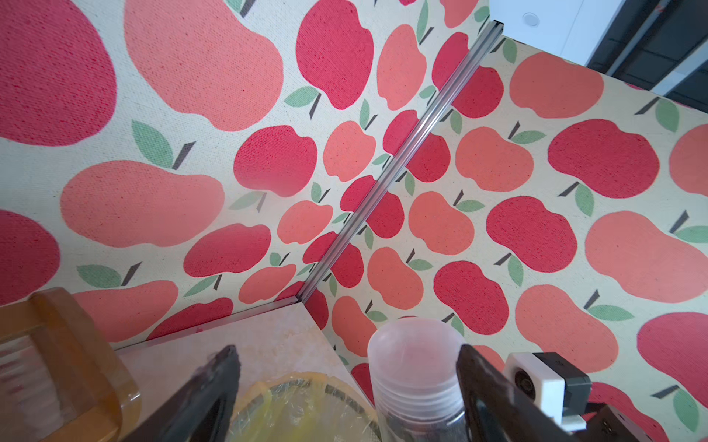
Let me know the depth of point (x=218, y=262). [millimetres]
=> 503
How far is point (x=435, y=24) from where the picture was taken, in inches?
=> 21.0
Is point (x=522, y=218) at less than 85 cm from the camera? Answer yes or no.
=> Yes.
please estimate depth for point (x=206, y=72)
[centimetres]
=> 29.9
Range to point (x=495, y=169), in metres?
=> 0.639
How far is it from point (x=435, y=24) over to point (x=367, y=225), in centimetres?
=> 51.3
